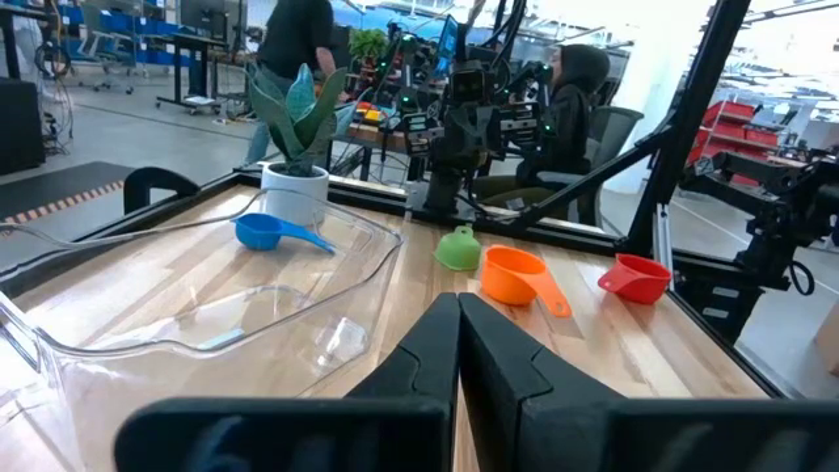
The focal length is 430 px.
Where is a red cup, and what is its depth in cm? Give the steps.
Pixel: (636, 279)
Edge pixels: (612, 268), (664, 290)
Size in the image = √((664 - 612)² + (290 - 268)²) = 56 px
Physical size ≈ 8.1 cm
Depth = focal length · physical size / size in the image = 430 · 8.1 / 56 = 62.2 cm
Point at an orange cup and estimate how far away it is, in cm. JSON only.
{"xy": [517, 279], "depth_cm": 51.3}
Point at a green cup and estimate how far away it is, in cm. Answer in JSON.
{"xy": [459, 248], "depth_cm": 60.5}
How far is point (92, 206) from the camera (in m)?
2.50
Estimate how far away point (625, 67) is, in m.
4.22
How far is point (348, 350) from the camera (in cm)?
39.2
